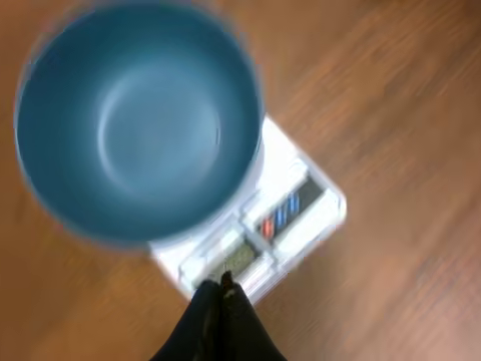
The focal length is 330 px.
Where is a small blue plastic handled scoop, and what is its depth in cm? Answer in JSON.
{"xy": [139, 109], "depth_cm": 27.5}
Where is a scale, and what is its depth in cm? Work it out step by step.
Pixel: (285, 212)
Endpoints: (183, 292), (312, 163)
Span in pixels = √((312 − 183)² + (292 − 163)²) = 182 px
Real span ≈ 15.5 cm
Depth = focal length × real span / span in pixels = 330 × 15.5 / 182 = 28.1 cm
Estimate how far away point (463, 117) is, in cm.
27.5
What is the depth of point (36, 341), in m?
0.318
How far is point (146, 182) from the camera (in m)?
0.275
